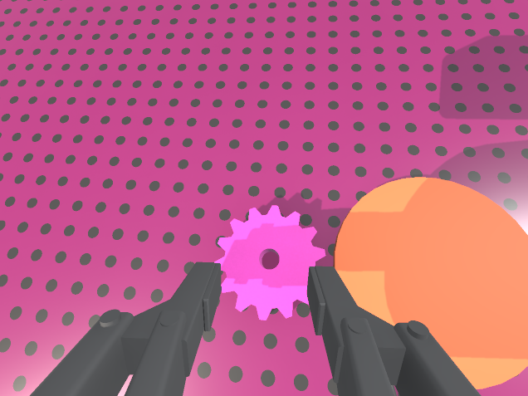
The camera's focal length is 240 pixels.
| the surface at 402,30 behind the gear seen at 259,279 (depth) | 0.052 m |
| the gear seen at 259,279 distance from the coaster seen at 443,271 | 0.079 m |
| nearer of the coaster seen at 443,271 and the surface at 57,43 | The coaster seen at 443,271 |
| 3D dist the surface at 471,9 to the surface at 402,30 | 0.046 m |
